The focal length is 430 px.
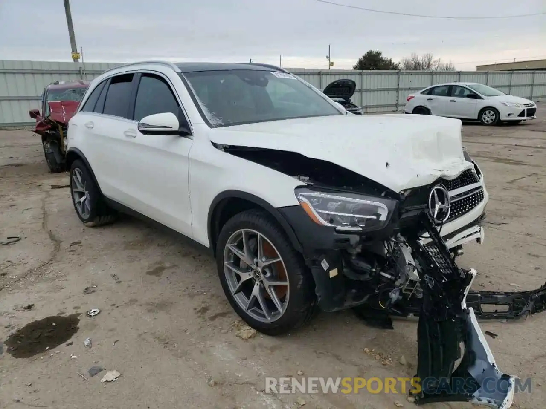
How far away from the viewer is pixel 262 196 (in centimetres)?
261

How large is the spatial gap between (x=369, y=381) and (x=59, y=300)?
2578 millimetres

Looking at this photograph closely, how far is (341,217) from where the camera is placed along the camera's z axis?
7.67ft

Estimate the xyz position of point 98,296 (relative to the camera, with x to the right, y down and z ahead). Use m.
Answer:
(-1.47, 0.78, 3.61)

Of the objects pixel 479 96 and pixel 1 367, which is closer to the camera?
pixel 1 367

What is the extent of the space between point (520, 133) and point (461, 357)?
42.7 feet

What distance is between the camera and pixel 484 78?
27266 mm

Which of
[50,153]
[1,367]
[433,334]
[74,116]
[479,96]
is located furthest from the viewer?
[479,96]

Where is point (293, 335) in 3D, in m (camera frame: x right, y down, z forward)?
(0.14, 0.90, 2.96)

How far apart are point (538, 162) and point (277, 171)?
808 centimetres

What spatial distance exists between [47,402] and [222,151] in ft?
6.02

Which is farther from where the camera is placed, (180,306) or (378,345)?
(180,306)

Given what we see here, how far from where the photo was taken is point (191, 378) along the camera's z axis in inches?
102

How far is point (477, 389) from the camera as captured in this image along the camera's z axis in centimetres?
204

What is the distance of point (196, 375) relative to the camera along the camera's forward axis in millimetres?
2600

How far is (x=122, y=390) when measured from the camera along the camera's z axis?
2.49m

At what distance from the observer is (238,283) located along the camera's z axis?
10.1 feet

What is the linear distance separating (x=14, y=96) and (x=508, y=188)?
18769 mm

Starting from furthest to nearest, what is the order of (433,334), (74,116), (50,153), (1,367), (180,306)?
(50,153)
(74,116)
(180,306)
(1,367)
(433,334)

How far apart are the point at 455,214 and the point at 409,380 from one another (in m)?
1.15

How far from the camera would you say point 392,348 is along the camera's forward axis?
2791 mm

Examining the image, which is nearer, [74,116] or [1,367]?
[1,367]

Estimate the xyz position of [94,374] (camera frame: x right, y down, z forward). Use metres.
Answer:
(-1.10, 1.05, 2.64)
